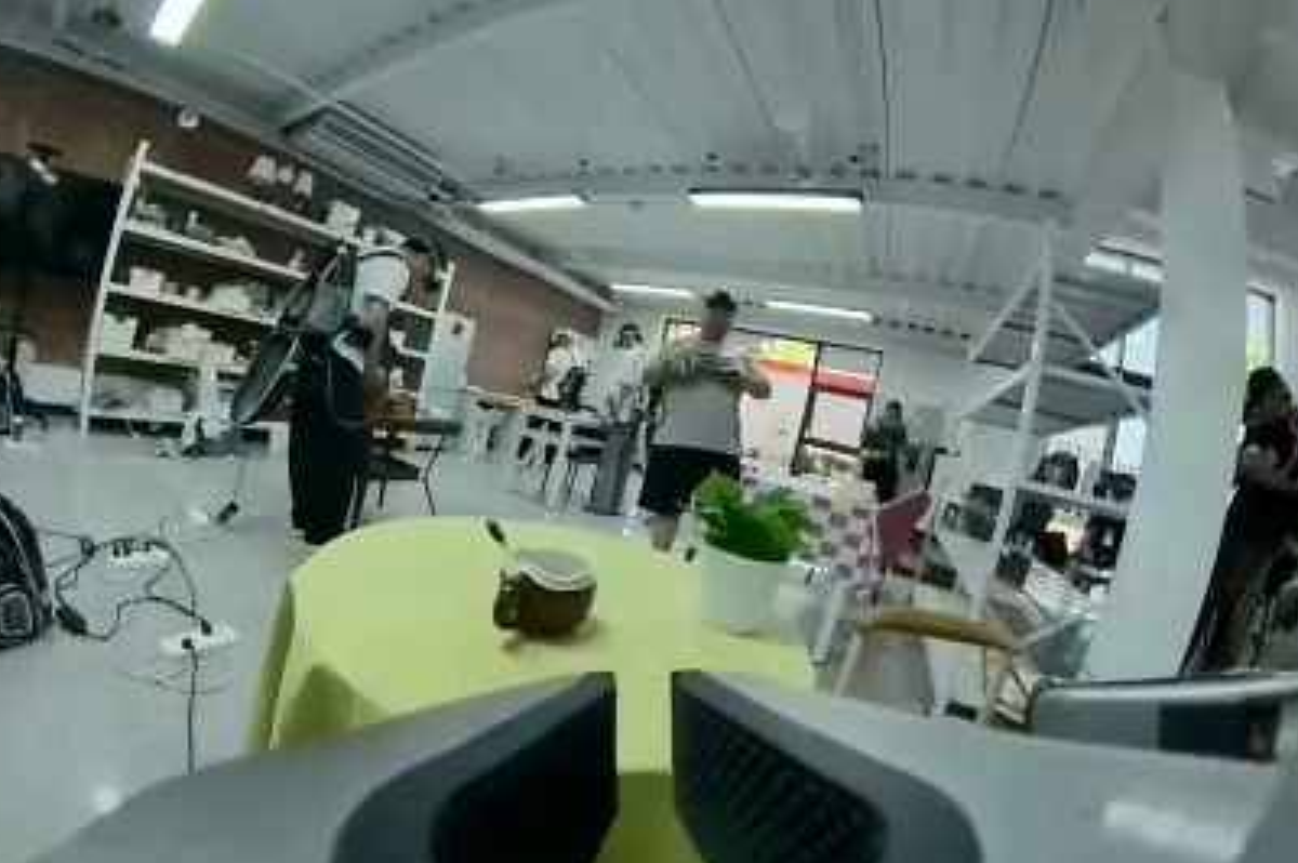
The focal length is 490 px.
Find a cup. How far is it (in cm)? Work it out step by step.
Pixel: (546, 601)
Edges: (535, 633), (557, 548)
Span in pixels = sqrt((557 - 535)^2 + (633 - 548)^2) = 88 px
Actual span ≈ 8.4 cm
Distance from the camera = focal length * actual span / span in pixels = 490 * 8.4 / 88 = 46.8 cm
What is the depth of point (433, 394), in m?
4.499
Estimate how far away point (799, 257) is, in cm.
447.4
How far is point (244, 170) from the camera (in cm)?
300.1
